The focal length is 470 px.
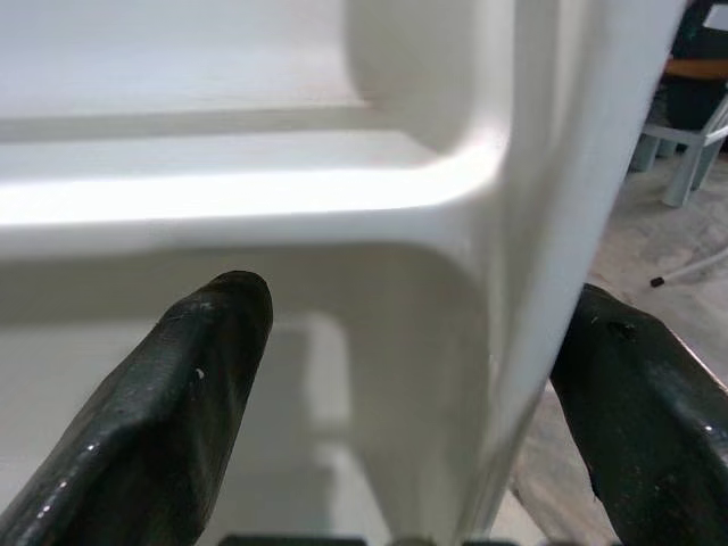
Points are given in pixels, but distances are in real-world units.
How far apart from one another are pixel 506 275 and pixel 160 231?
6.2 centimetres

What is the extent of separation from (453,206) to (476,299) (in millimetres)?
19

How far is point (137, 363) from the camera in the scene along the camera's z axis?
62 millimetres

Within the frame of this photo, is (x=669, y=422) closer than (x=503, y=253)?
Yes

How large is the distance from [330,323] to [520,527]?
2.842 ft

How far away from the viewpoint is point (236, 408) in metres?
0.07

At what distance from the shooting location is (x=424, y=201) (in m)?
0.08

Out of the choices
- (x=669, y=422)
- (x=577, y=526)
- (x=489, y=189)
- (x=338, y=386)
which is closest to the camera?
(x=669, y=422)

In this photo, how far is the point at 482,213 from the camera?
8.3cm

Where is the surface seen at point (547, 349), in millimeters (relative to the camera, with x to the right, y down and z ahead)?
(31, 14, 81)

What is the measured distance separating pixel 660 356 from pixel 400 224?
45mm

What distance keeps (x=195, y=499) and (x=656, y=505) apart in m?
0.06

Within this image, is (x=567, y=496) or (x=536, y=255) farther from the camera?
(x=567, y=496)

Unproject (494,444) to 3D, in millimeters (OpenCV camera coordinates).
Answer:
(27, 38, 101)

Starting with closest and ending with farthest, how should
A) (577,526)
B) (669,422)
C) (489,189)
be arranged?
(669,422), (489,189), (577,526)

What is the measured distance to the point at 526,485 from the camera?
0.88 meters

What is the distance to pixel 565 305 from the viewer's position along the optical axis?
0.254 feet

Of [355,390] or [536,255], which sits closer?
[536,255]

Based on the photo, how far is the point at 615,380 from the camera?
0.224 ft

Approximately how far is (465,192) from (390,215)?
0.01 m

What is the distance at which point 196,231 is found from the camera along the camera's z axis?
0.08 meters

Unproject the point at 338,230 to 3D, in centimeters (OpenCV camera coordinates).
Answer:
(-0.6, -0.8, 8.5)

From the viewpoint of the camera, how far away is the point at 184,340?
0.218 ft
